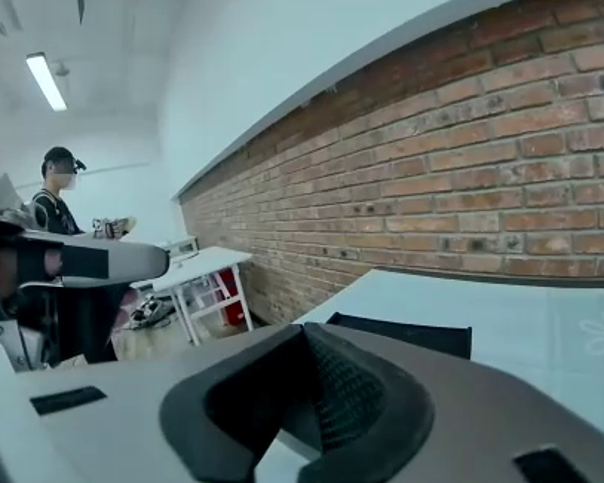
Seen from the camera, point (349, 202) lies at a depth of 0.8 m.
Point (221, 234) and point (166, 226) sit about 2.0 m from each other.
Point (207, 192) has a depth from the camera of 2.1 m.
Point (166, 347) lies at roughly 1.8 m from the camera.
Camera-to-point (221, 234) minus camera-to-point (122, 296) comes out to 1.9 m.
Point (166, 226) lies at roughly 3.4 m from the camera.
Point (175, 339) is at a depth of 1.9 m.
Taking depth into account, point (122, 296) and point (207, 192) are 2.2 m apart.
